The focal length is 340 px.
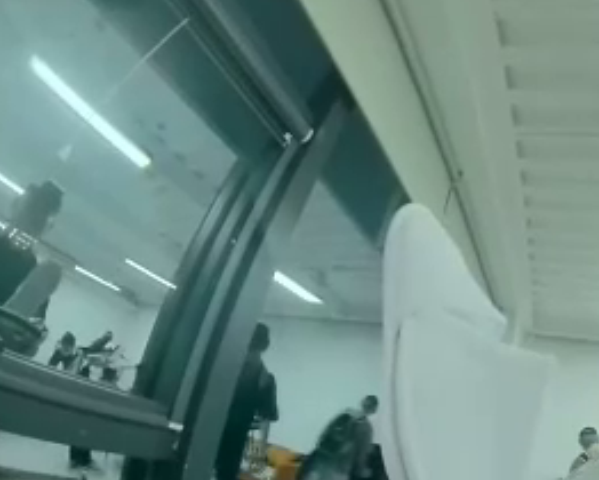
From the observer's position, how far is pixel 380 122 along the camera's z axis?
1.212 meters

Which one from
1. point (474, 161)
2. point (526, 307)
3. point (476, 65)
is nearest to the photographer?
point (476, 65)

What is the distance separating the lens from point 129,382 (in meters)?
0.757

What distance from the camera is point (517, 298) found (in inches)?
108.81

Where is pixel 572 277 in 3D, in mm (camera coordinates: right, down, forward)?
(2399, 225, 2442)

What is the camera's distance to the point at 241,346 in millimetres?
781

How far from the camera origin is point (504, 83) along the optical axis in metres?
1.569

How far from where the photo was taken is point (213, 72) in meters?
0.847

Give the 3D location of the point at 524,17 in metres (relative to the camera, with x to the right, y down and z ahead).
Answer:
(0.875, -1.084, 1.280)

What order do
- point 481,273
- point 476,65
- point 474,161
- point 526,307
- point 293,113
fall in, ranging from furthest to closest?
1. point 526,307
2. point 481,273
3. point 474,161
4. point 476,65
5. point 293,113

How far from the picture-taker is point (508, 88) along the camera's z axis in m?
1.595

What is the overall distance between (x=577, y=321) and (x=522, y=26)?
321.0cm

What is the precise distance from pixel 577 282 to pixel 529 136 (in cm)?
173.8

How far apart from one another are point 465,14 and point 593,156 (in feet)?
3.794

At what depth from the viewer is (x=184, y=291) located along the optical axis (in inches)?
33.43

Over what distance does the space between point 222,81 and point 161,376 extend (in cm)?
66.2

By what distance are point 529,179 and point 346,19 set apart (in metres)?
1.628

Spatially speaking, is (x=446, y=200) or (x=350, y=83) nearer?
(x=350, y=83)

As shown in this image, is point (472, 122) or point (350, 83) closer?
point (350, 83)

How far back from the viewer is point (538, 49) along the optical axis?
1349 mm

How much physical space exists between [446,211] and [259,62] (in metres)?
1.279

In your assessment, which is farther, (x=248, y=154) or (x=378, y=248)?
(x=378, y=248)

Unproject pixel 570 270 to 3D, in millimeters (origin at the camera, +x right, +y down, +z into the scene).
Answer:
(2311, 157, 2393)
